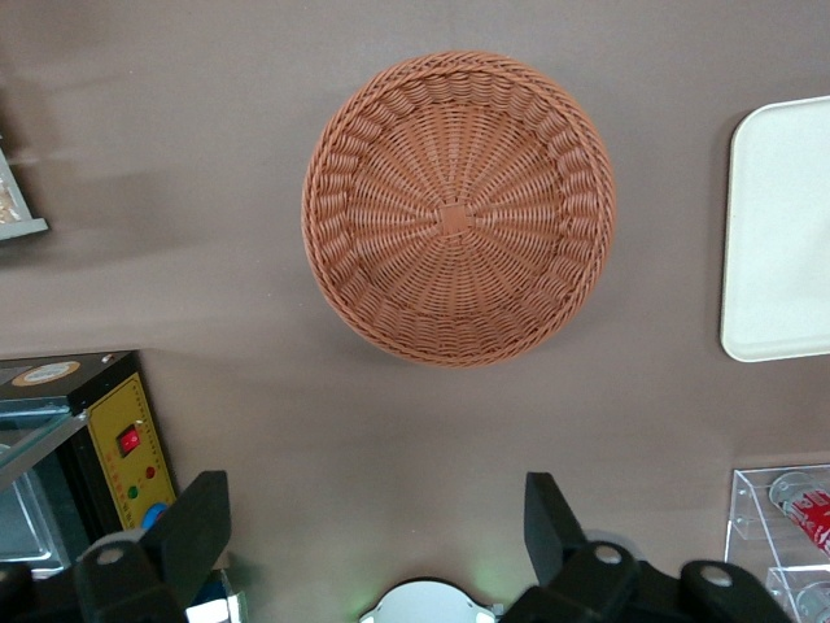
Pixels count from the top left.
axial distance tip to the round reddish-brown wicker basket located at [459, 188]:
14.3 in
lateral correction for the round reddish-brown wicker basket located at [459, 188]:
2.2 in to the right
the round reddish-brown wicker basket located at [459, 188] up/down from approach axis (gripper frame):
4.8 in up
